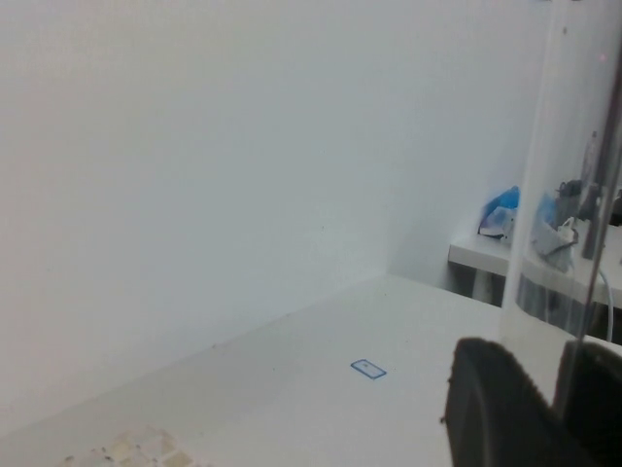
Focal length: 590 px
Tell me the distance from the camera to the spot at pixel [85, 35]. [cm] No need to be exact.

52cm

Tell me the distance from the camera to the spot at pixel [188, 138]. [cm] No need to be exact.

63cm

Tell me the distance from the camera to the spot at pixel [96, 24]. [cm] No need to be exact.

52cm

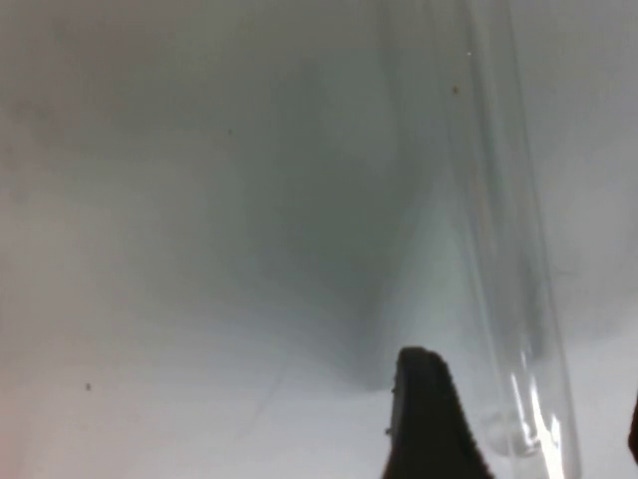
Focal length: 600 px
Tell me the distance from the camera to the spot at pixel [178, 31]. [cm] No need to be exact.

11cm

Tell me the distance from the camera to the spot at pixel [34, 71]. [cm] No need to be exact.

11cm

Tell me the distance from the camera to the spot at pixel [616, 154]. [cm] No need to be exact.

12cm

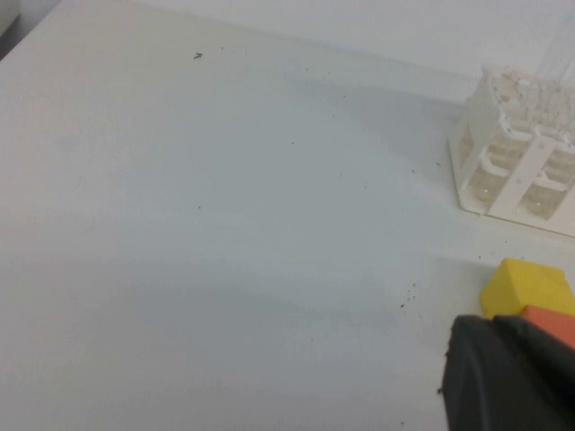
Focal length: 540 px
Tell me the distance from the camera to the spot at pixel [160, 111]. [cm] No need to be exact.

40cm

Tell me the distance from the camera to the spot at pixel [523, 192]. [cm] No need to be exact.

36cm

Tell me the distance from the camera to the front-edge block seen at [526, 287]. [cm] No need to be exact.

27cm

